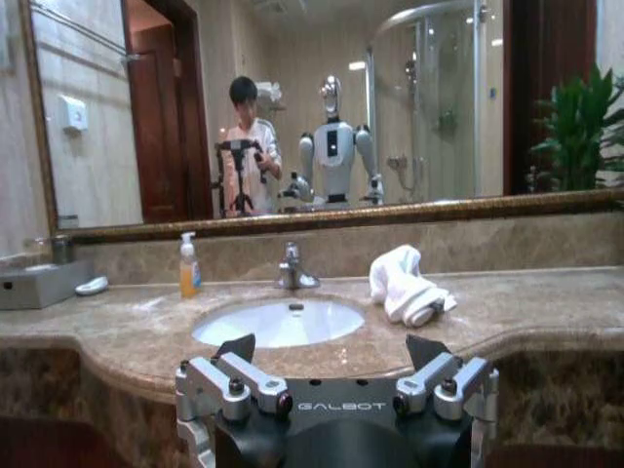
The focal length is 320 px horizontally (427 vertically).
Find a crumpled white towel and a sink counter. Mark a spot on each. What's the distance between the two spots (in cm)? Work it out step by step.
Crumpled white towel: at (405, 287), depth ≈ 67.1 cm
Sink counter: at (546, 302), depth ≈ 68.2 cm
Offset in the image plane ≈ 31.5 cm
Depth offset = 68.2 − 67.1 = 1.1 cm
Distance = √(offset in the image plane² + depth offset²) = √(31.5² + 1.1²) = 31.5 cm
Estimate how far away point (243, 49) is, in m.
2.689
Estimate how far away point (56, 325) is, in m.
0.887
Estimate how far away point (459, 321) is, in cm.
63.8
